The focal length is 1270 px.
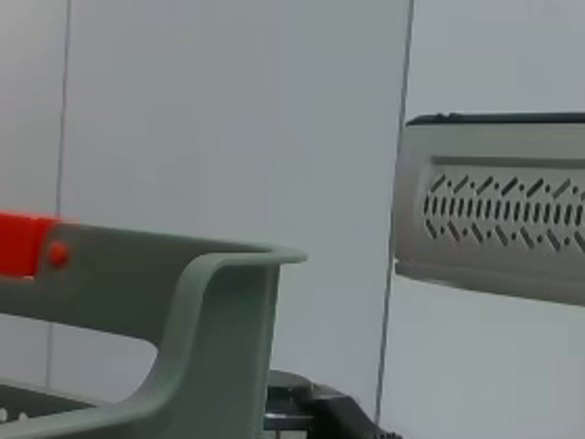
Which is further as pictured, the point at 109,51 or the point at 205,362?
the point at 109,51

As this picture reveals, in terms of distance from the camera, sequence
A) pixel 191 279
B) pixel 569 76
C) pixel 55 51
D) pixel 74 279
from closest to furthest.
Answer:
pixel 191 279, pixel 74 279, pixel 55 51, pixel 569 76

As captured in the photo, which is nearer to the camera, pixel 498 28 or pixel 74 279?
pixel 74 279

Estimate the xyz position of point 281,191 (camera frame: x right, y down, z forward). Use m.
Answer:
(-0.008, -0.019, 0.839)

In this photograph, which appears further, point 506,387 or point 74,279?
point 506,387

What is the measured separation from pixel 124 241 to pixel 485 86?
0.55 metres

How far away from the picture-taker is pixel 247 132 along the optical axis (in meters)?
0.80

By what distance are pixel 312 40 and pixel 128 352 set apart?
0.26m

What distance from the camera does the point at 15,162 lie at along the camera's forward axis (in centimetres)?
63.3

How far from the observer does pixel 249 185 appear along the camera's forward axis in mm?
807

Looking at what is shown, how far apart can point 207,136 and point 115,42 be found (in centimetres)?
9.9

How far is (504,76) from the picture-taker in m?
0.94

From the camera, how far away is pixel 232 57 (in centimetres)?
77.9

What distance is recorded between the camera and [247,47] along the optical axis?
0.79 m

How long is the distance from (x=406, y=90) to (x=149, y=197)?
315 millimetres

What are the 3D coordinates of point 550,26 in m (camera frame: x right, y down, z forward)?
(0.185, -0.139, 0.920)

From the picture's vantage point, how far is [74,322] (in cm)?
45.2

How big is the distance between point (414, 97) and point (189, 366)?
674 mm

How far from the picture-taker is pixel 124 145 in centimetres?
69.9

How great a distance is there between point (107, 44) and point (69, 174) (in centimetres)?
7.3

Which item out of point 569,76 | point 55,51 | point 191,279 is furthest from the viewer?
point 569,76

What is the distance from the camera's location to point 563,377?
92.1 cm

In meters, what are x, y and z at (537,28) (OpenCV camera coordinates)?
(0.177, -0.138, 0.925)
